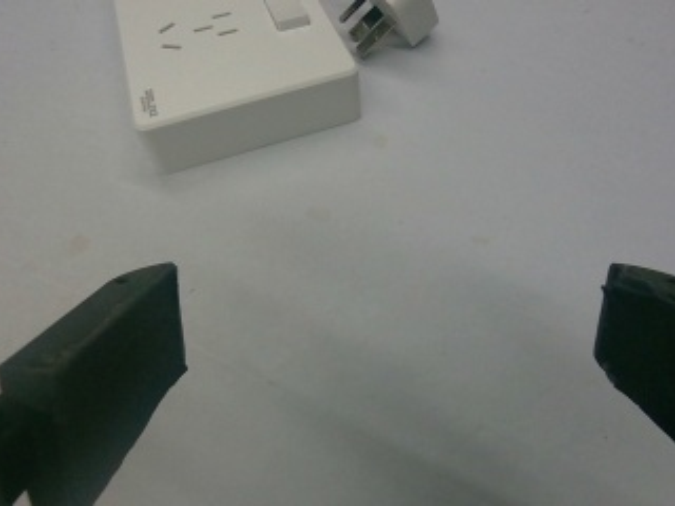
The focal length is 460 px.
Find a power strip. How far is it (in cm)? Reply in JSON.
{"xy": [230, 72], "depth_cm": 17.5}
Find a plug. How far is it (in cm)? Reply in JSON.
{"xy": [384, 22], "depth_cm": 20.5}
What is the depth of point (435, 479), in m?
0.12
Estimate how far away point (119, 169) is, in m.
0.18
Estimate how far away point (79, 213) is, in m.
0.17
